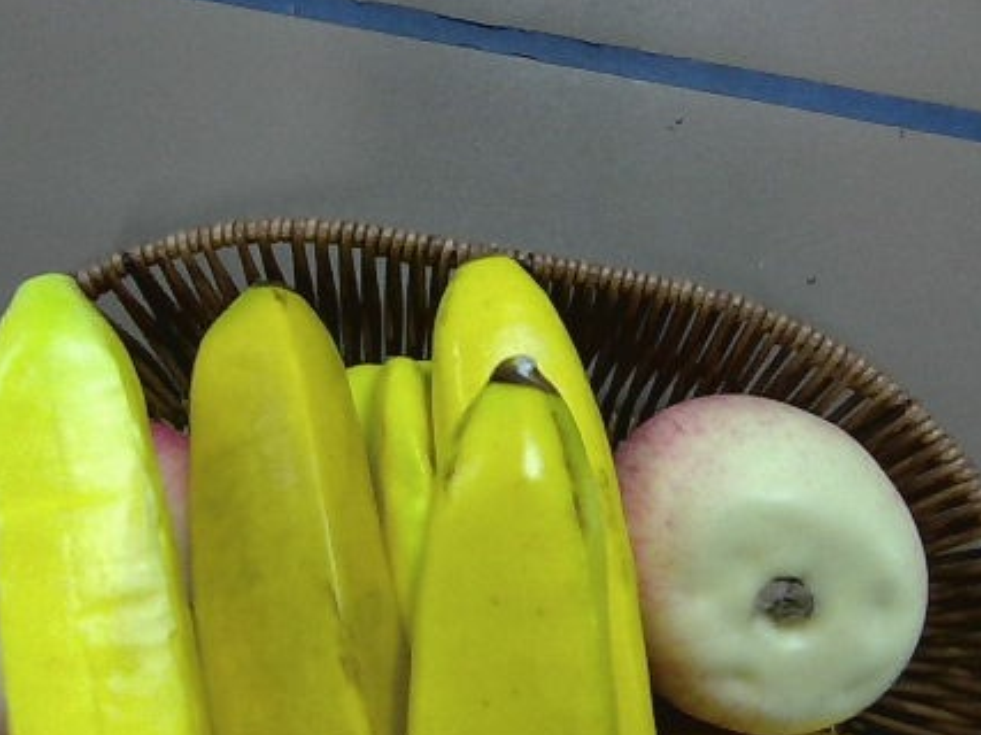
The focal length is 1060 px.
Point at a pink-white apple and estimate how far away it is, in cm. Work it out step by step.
Position in the image: (779, 554)
Edges: (752, 398), (807, 731)
Size in pixels = √((807 - 752)² + (731 - 398)²) = 338 px
True size ≈ 7.6 cm
Distance from the camera = focal length · true size / size in pixels = 1060 · 7.6 / 338 = 23.8 cm
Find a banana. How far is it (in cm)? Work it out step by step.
Position in the image: (290, 577)
Edges: (194, 590), (388, 563)
Size in pixels = √((388 - 194)² + (590 - 563)²) = 196 px
True size ≈ 3.9 cm
Distance from the camera = focal length · true size / size in pixels = 1060 · 3.9 / 196 = 21.1 cm
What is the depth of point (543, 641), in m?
0.192
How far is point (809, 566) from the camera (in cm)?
23.4
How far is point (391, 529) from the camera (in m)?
0.222
